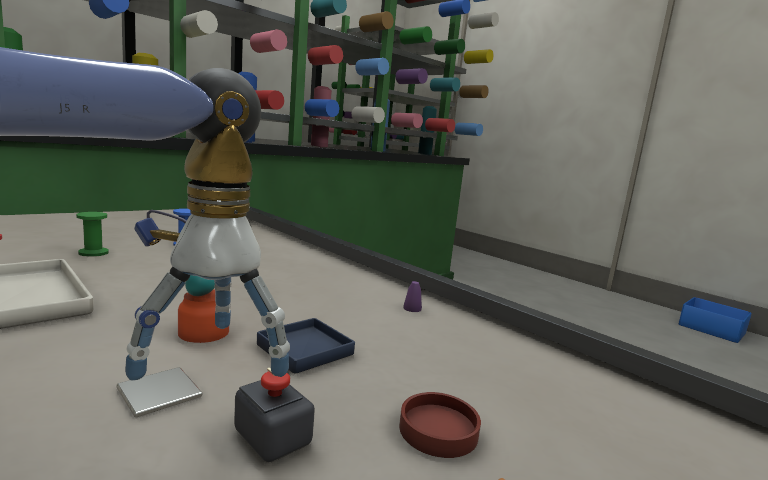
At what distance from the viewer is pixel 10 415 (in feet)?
1.889

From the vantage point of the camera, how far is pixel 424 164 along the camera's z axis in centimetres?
360.3

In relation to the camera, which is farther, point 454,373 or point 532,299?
point 532,299

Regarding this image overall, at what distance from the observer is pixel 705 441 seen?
0.668 meters

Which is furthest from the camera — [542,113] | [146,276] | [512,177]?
[512,177]

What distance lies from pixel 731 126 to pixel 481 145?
239.6 cm

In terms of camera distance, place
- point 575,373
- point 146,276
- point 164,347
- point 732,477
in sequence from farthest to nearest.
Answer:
point 146,276
point 575,373
point 164,347
point 732,477

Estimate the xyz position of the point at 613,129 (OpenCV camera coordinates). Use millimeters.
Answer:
(2187, -1053, 4314)

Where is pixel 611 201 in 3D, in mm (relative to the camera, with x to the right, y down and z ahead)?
(2201, -373, 4380)

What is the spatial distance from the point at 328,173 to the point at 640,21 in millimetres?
3271

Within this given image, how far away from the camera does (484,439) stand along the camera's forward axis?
24.50 inches

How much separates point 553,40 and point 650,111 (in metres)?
1.258

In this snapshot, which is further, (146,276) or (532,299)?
(532,299)

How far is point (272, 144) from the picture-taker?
8.619ft

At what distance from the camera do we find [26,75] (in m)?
0.330

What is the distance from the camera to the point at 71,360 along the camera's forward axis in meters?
0.714

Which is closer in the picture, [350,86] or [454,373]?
[454,373]

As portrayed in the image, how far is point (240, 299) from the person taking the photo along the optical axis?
1.031 meters

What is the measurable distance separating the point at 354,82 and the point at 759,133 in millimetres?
4165

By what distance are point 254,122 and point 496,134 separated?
5125 millimetres

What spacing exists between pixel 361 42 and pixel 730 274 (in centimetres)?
349.8

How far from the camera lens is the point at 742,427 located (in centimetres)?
71.5

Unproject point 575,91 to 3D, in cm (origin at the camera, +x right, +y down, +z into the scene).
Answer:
(192.2, -149.0, 454.2)
